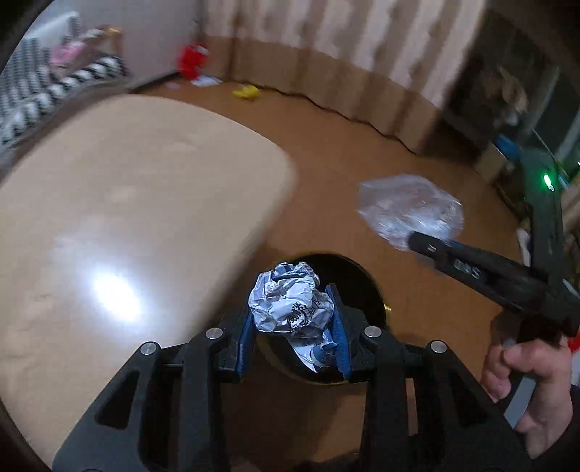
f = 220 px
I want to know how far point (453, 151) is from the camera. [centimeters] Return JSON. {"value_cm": 172.8}
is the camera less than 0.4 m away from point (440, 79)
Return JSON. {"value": false}
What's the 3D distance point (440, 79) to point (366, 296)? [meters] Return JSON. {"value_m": 1.414}
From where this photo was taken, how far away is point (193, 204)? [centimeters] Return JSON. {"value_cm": 18.9}
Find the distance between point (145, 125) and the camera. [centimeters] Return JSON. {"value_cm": 25.0}
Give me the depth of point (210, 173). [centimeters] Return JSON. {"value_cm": 21.6}
